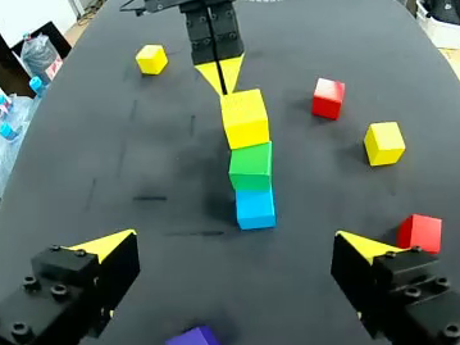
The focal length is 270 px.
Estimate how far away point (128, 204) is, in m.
0.26
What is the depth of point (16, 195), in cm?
28.1
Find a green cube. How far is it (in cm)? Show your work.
Location: (251, 163)
Edge pixels: (250, 146), (250, 190)
Size in the image = 190 - 146 = 44 px
Real size: about 3.3 cm
Distance = focal length * real size / size in the image = 270 * 3.3 / 44 = 20.2 cm
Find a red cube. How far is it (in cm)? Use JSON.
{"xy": [328, 98], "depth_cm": 26.0}
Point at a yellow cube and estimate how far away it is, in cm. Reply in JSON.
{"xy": [385, 146], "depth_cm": 21.8}
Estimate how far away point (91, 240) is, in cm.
23.6
